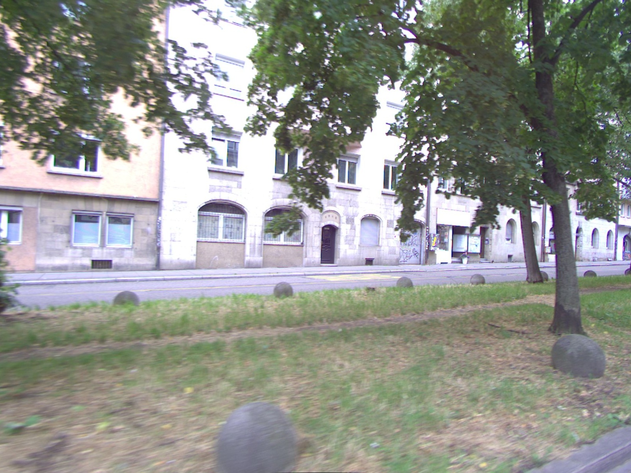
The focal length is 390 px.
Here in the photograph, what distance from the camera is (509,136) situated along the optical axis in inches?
225

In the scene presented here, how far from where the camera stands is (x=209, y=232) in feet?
60.3

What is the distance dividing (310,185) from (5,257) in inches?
202

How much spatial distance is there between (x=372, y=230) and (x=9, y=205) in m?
16.9

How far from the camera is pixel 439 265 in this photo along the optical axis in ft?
73.2

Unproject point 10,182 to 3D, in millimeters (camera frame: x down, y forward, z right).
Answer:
(-1903, 14388, -11137)

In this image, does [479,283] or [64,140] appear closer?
[64,140]

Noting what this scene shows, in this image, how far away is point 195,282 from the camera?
12513 mm

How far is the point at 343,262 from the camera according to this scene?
21.6 metres

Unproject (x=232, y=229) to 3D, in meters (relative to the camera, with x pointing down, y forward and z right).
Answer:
(-0.30, 18.93, -4.00)

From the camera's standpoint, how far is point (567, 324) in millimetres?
5750

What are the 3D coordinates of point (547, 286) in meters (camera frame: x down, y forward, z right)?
(1.39, 11.03, 6.65)

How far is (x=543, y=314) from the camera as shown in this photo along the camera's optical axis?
22.7ft

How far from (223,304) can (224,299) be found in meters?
0.55

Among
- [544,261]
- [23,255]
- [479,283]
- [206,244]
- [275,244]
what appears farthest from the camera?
[544,261]

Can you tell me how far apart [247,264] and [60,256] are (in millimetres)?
7522

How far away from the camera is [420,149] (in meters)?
7.49

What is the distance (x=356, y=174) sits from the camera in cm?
2222

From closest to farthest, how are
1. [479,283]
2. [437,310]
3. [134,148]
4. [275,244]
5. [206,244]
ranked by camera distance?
[134,148], [437,310], [479,283], [206,244], [275,244]

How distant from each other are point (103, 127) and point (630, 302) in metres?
10.3

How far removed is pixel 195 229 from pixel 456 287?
12076mm

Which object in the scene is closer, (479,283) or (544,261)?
(479,283)
